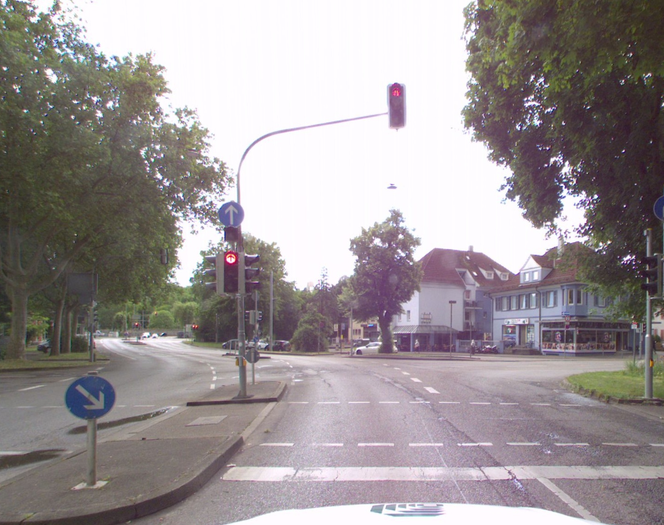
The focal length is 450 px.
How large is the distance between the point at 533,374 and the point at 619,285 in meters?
7.28

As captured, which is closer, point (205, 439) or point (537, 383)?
point (205, 439)

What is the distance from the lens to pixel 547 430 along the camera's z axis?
6.51m

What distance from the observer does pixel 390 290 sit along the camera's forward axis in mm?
37145

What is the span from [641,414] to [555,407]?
5.53 ft

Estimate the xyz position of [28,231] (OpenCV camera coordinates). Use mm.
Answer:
(-18159, -1564, 31332)

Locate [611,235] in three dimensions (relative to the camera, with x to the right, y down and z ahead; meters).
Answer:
(10.52, -1.07, 15.75)

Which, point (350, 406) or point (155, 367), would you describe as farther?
point (155, 367)

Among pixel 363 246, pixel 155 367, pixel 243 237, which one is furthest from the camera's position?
pixel 363 246

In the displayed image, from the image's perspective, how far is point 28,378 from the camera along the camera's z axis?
778 inches

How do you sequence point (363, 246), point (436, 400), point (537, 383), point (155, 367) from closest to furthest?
point (436, 400)
point (537, 383)
point (155, 367)
point (363, 246)

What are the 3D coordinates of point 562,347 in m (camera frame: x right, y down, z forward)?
(22.77, 8.01, 40.57)

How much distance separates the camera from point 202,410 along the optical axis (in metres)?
9.68

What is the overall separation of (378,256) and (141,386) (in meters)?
21.4

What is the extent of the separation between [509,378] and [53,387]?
52.3ft

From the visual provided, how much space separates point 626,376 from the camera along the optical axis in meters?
16.7

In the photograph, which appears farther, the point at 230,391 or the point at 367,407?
the point at 230,391

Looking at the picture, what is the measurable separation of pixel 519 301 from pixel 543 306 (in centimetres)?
398

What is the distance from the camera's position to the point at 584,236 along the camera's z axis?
52.2 feet

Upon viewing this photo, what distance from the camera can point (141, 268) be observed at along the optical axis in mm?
36184

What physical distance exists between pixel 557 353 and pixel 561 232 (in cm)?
3084

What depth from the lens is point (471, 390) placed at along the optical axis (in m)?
12.0

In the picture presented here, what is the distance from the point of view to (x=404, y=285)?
38.8 meters
